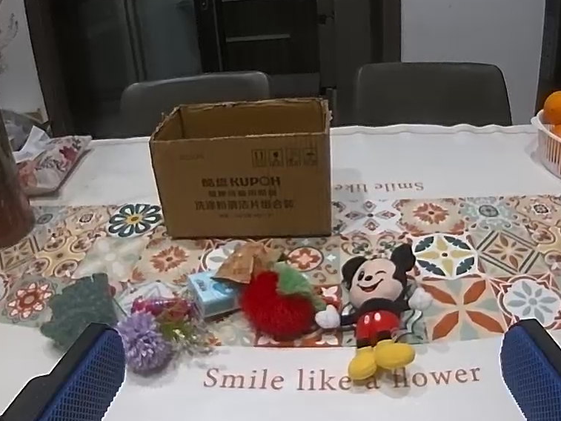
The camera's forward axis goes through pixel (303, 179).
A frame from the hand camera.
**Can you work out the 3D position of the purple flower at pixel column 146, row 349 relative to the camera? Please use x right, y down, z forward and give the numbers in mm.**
[-160, 152, 406]

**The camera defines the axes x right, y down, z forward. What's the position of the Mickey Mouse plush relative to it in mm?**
[68, 93, 464]

